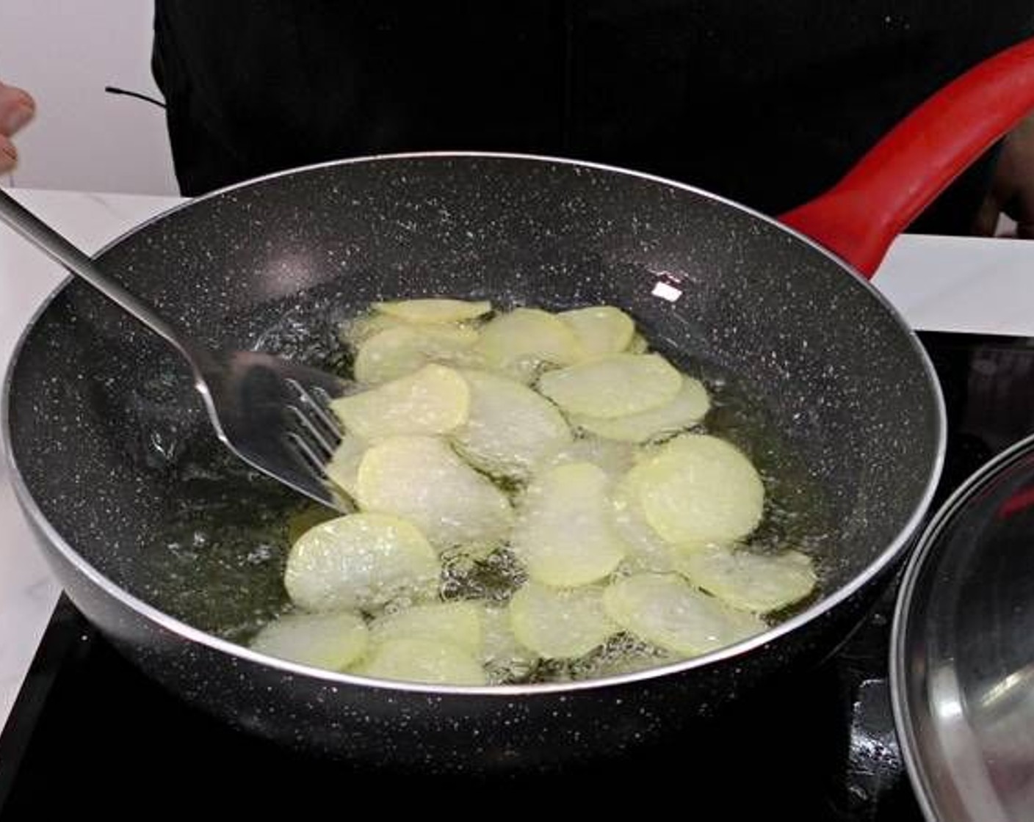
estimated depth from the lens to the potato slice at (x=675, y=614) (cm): 64.5
